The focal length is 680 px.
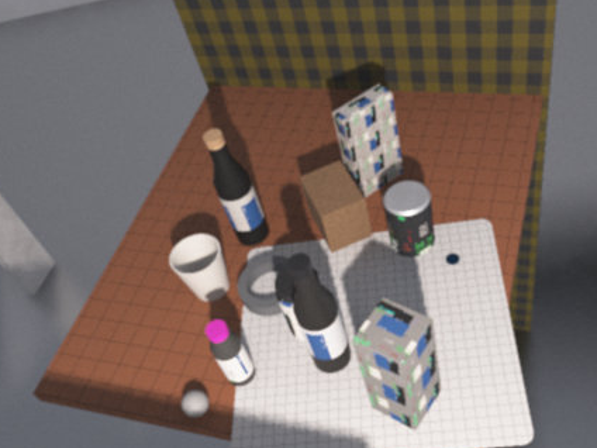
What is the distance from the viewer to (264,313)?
1102 millimetres

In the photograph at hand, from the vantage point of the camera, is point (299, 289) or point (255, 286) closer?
point (299, 289)

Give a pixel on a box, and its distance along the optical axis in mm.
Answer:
(337, 206), 1108 mm

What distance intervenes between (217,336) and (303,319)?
4.96 inches

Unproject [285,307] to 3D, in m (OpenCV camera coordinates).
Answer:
(-0.020, 0.123, 0.995)

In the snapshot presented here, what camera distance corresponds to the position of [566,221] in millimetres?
2136

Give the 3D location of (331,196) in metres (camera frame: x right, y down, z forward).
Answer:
(0.055, -0.044, 1.126)

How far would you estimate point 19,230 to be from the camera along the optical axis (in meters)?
2.353

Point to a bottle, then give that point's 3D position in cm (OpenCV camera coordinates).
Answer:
(318, 317), at (2.7, 12.5, 90.6)

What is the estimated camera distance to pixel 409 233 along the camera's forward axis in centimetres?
107.2

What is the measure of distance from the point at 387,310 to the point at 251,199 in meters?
0.394

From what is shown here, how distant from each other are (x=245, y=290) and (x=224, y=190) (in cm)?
16.6

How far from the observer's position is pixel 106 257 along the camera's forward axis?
2491mm

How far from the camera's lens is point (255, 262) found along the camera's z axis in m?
1.157

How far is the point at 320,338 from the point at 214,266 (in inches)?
9.59

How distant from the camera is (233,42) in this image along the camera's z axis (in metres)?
1.461

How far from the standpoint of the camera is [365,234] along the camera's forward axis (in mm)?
1162
